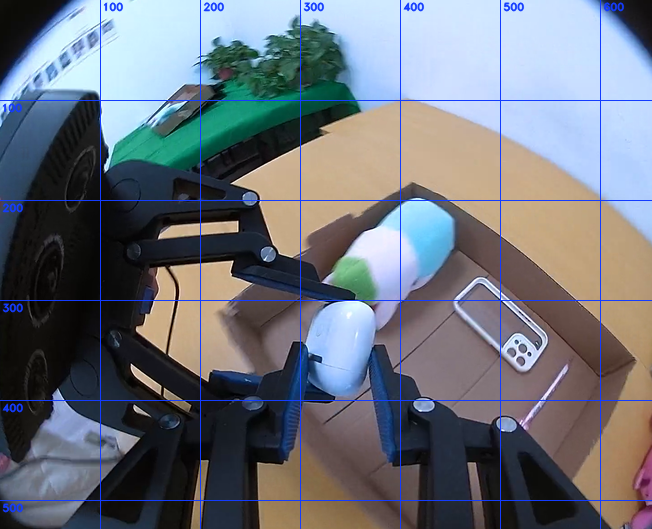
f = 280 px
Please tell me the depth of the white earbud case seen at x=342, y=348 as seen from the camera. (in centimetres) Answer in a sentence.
Its depth is about 11.7 centimetres.

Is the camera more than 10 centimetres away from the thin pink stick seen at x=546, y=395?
yes

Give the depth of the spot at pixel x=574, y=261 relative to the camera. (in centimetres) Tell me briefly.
Somewhere near 36.1 centimetres.

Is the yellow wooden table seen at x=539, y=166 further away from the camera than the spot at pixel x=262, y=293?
yes

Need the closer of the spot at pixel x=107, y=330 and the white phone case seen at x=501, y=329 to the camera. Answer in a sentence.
The spot at pixel x=107, y=330 is closest.

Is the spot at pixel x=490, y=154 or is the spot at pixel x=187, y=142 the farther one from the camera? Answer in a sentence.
I think the spot at pixel x=187, y=142.

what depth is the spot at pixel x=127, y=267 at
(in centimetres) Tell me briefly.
10.5 centimetres.

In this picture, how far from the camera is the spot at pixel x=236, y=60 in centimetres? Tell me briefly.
Estimated at 150.6 centimetres.

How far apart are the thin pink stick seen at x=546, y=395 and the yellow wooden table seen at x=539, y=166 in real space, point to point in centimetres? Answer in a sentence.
It comes to 58.2 centimetres.

